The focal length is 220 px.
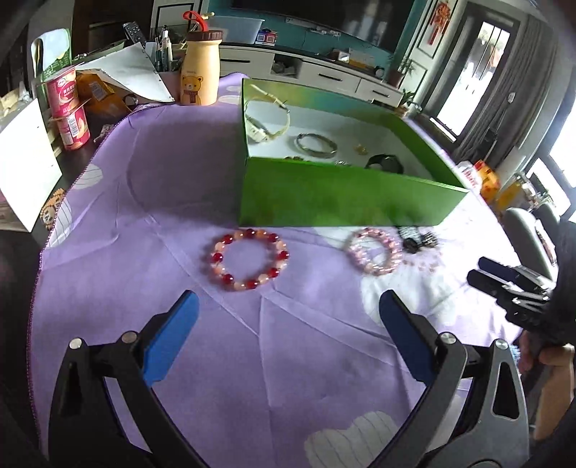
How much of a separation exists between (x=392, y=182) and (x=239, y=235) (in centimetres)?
14.0

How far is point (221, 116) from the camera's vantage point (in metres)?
0.308

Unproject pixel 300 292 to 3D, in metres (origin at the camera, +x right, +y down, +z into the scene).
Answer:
(0.010, 0.050, 0.167)

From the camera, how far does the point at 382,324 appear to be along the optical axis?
0.537 feet

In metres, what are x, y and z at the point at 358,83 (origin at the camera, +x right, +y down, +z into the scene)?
(0.668, -1.361, 1.686)

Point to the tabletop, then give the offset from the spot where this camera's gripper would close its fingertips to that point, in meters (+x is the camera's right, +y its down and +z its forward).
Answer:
(144,179), offset (-0.150, -0.086, 0.063)

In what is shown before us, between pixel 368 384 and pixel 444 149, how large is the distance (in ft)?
9.359

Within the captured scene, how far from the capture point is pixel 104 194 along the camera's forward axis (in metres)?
0.168

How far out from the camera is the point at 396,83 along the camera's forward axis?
1851 millimetres

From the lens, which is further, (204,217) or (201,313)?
(204,217)

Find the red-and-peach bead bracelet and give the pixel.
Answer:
[249, 259]

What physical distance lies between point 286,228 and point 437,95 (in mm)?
3285

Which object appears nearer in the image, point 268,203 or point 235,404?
point 235,404

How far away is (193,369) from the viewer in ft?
0.370

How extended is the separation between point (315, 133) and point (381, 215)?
0.188 meters

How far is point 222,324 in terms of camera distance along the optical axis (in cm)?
13.7

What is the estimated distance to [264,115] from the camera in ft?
0.987

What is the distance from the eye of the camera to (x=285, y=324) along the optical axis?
14.9 cm

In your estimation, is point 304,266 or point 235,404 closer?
point 235,404
